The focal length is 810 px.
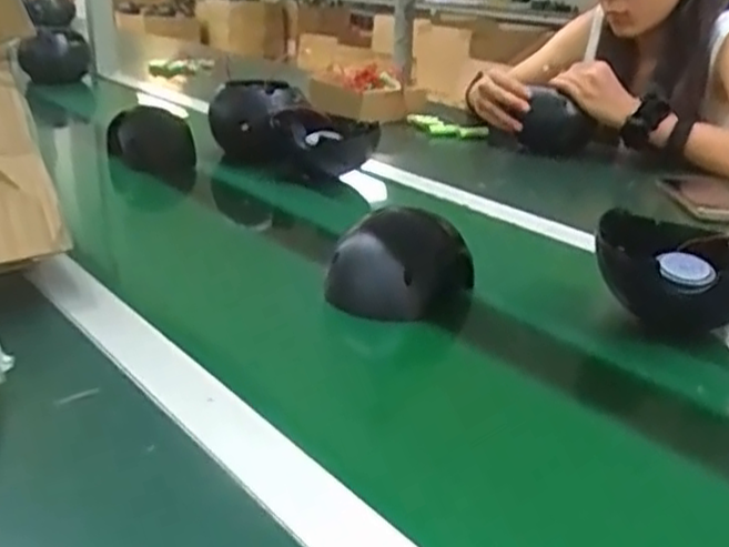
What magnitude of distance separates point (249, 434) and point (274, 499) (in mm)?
57

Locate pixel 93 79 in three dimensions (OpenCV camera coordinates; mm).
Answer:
(-551, -396, 1676)

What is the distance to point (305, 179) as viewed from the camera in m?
0.971

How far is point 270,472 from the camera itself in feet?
1.371

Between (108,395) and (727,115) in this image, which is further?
(727,115)

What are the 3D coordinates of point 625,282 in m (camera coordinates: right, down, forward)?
(0.189, 0.006, 0.584)

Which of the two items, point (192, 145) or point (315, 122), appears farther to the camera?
point (192, 145)

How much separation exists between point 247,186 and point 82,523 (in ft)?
2.072

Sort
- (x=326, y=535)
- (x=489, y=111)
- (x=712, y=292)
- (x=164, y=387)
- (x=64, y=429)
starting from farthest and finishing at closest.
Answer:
(x=489, y=111) → (x=712, y=292) → (x=164, y=387) → (x=64, y=429) → (x=326, y=535)

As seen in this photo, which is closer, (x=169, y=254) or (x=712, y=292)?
(x=712, y=292)

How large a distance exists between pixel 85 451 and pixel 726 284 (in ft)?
1.423

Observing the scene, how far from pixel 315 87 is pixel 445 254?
80.3cm

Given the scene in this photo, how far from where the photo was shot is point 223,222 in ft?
3.217

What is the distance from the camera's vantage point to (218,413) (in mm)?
472

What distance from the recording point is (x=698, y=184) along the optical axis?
3.386 ft

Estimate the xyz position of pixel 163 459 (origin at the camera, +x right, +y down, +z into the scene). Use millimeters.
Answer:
(-104, 96, 427)

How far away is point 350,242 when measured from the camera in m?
0.636

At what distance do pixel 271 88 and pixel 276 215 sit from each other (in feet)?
0.575

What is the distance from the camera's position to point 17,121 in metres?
0.591

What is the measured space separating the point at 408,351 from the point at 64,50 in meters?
1.191

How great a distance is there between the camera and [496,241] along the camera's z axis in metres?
0.881

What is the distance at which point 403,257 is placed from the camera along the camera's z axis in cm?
62.2

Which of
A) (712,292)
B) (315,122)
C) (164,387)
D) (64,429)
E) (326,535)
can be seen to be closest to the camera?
(326,535)
